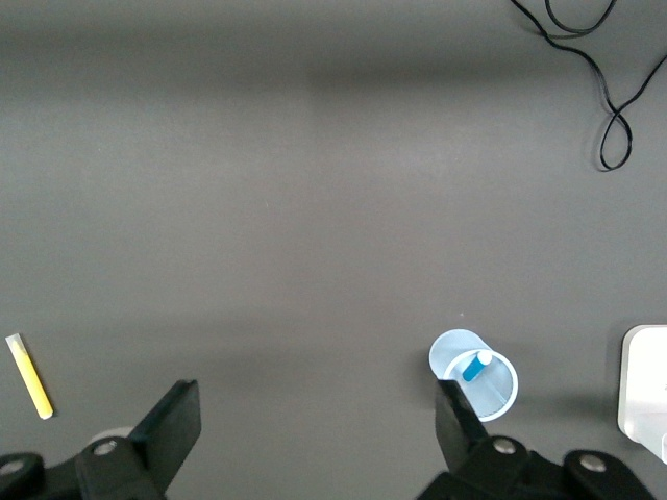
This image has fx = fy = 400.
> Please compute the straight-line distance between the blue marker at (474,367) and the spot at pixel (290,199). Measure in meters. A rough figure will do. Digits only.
0.32
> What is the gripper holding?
Nothing; its fingers are open.
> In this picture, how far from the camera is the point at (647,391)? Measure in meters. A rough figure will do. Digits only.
0.56
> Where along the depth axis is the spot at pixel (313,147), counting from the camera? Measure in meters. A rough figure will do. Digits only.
0.54
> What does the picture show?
A grey surface with a pale blue cup holding a blue and white object, a yellow stick-like object with a white end, a white object at the right edge and a black cable, with black gripper fingers at the bottom.
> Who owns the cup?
Can't tell from the photo.
